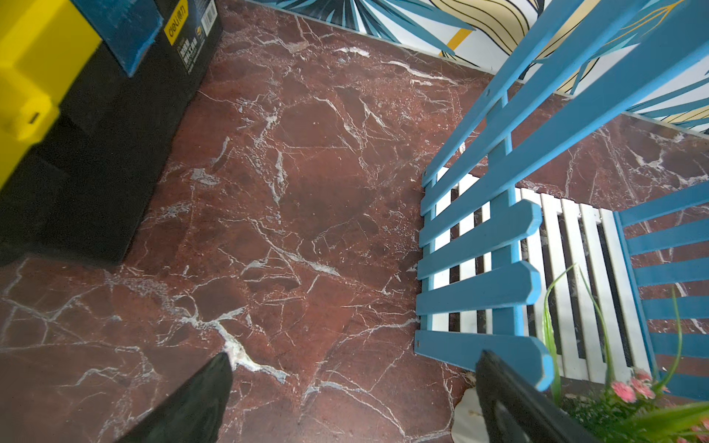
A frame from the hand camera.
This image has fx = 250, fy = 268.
### Where do I need to move, side to side and up and down, to be pointing at the yellow sticker?
a) left by 7.1 inches and down by 5.8 inches
b) left by 7.1 inches and up by 5.8 inches
c) right by 7.1 inches and down by 5.8 inches
d) right by 7.1 inches and up by 5.8 inches
b

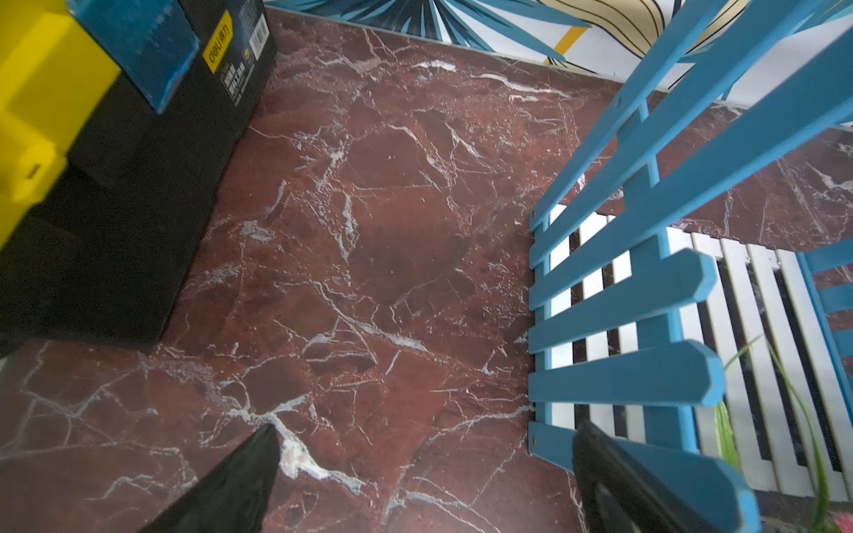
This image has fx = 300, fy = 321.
### Where do I need to move, side to side and up and down, to be pointing at the yellow sticker located at column 220, row 39?
a) right by 6.8 inches and down by 5.3 inches
b) right by 6.8 inches and up by 5.3 inches
c) left by 6.8 inches and up by 5.3 inches
d) left by 6.8 inches and down by 5.3 inches
c

